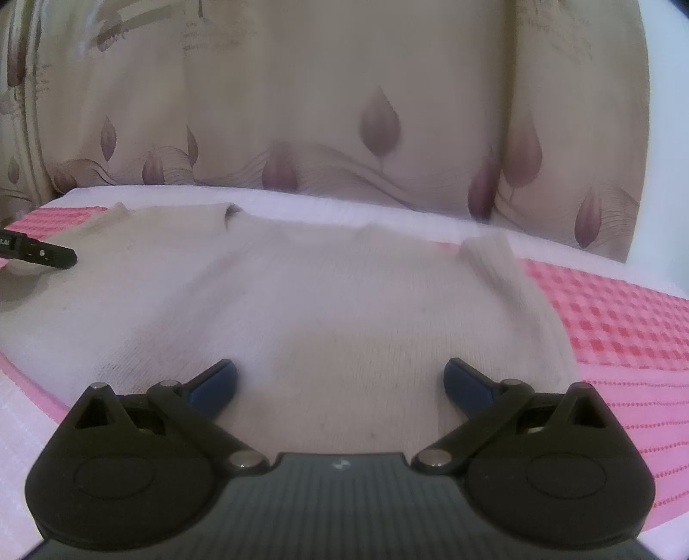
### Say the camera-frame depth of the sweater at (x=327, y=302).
19.7 cm

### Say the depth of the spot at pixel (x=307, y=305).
19.3 cm

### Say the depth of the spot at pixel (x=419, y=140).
36.5 cm

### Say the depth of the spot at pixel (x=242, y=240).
25.1 cm

